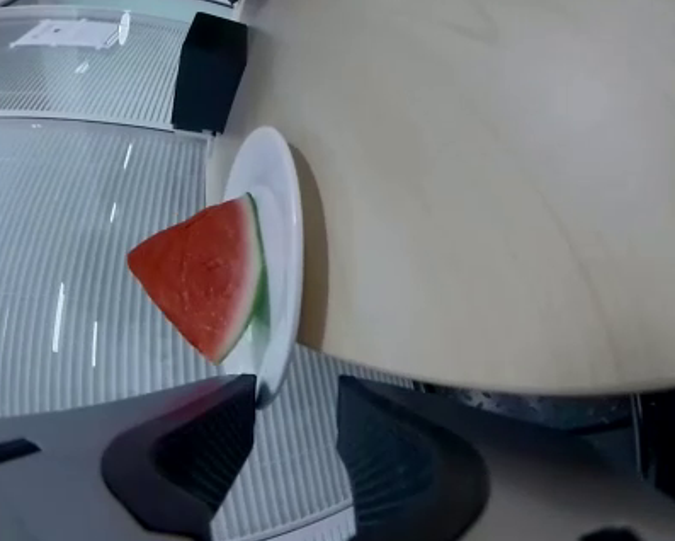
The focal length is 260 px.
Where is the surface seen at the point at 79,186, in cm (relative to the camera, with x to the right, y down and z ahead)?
(-64.0, -20.6, 43.3)

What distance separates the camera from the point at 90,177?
45.7 cm

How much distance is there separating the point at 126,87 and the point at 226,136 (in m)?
0.791

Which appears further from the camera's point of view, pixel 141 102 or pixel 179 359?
pixel 141 102

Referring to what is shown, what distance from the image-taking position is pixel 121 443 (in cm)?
3.9

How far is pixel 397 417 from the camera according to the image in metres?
0.069

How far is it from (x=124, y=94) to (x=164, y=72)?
0.762 ft

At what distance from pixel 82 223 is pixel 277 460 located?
676mm

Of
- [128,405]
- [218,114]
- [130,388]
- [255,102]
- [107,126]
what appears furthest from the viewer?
[107,126]

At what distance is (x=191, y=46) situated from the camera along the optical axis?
183mm

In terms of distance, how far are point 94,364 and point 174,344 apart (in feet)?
0.560

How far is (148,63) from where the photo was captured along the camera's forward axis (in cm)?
67.8

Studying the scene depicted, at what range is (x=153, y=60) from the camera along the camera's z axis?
697 mm

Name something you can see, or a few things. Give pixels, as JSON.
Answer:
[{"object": "white plate", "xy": [281, 189]}, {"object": "red watermelon wedge", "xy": [204, 276]}, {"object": "pale round wooden table", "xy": [556, 128]}]

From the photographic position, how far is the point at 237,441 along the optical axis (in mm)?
84

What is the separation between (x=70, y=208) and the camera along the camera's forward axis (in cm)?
40.9

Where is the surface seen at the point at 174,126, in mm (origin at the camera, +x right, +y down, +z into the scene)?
(-211, -190, 268)

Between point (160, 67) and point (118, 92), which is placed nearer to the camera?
point (118, 92)
